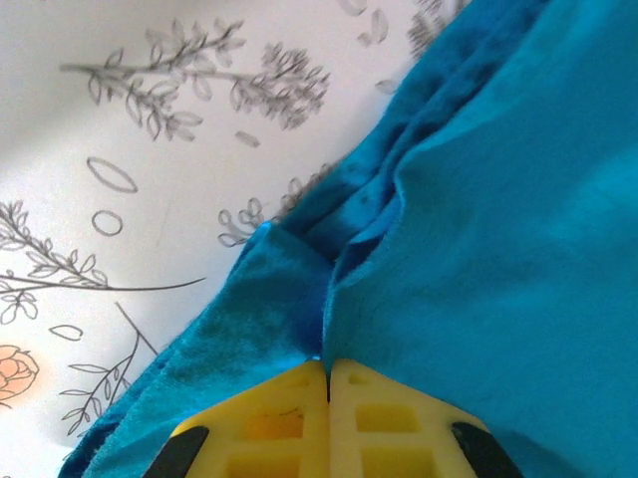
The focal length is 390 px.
Query: Which is further off, the surface at (157,166) or the surface at (518,191)? Tell me briefly.
Result: The surface at (518,191) is the farther one.
Query: The surface at (29,153) — depth? A rough figure will do. Tell me briefly.
Result: Estimated at 3 inches.
Query: Which is the far one, the surface at (620,125) or the surface at (285,245)? Tell me briefly.
Result: The surface at (620,125) is the farther one.
